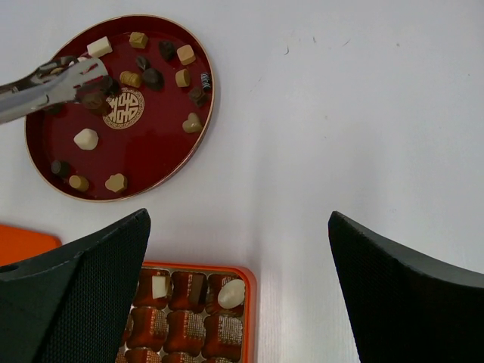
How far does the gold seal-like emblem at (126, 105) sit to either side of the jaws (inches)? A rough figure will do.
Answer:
left by 7 inches
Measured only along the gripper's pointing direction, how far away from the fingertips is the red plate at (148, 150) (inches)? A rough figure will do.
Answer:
9 inches
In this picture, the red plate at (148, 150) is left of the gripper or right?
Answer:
left
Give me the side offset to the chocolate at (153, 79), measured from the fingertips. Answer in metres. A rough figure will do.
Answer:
left by 0.13 metres
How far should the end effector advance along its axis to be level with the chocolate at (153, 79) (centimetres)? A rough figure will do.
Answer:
31 centimetres
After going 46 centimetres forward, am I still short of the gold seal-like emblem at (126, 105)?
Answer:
nope
